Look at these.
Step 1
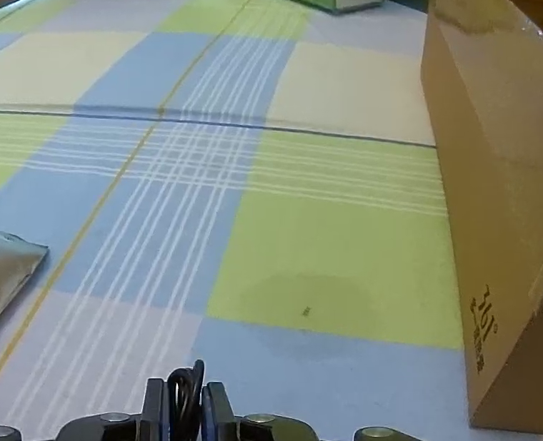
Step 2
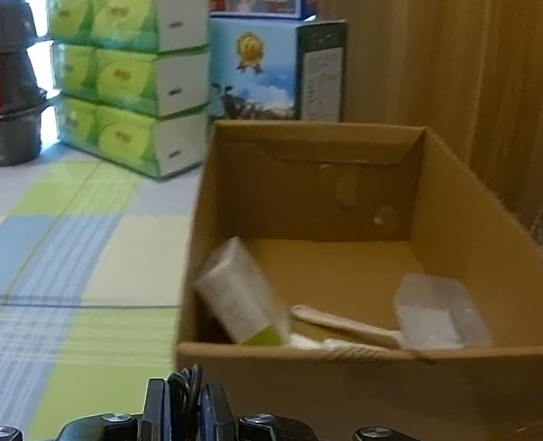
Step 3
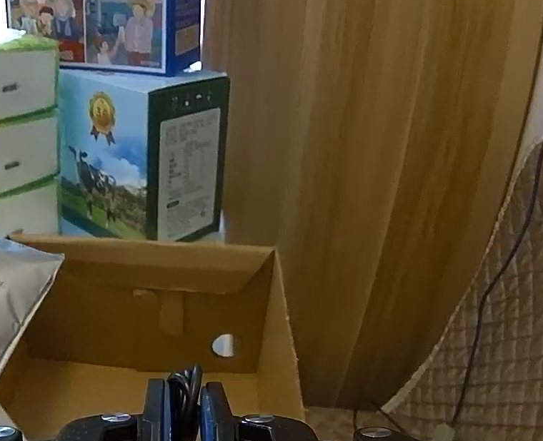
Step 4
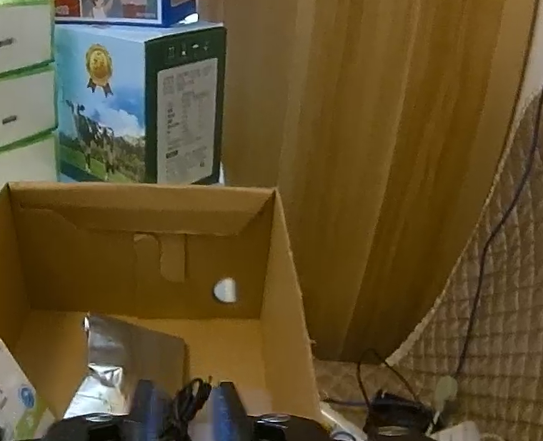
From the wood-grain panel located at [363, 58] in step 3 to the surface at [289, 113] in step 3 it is 0.13 meters.
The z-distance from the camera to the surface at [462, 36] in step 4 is 0.72 meters.
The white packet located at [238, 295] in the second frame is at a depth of 0.32 meters.
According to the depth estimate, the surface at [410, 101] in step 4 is 0.77 meters from the camera.
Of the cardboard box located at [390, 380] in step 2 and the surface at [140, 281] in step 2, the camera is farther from the surface at [140, 281] in step 2.
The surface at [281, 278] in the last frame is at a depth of 0.36 meters.
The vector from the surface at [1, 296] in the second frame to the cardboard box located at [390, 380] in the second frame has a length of 0.38 meters.
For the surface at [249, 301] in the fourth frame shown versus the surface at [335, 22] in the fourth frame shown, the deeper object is the surface at [335, 22] in the fourth frame shown.
